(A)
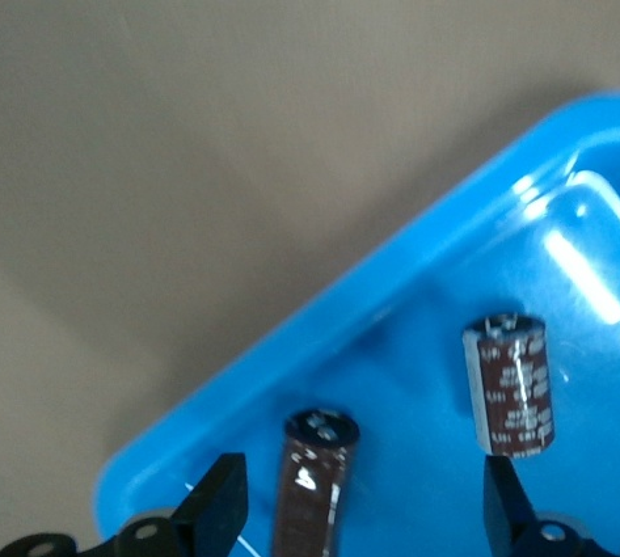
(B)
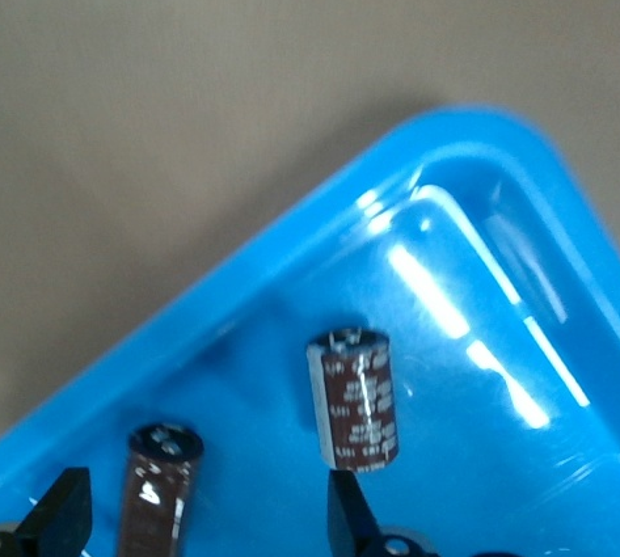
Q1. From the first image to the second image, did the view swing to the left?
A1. no

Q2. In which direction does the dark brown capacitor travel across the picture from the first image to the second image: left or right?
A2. left

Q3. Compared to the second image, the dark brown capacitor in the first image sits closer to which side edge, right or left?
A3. right

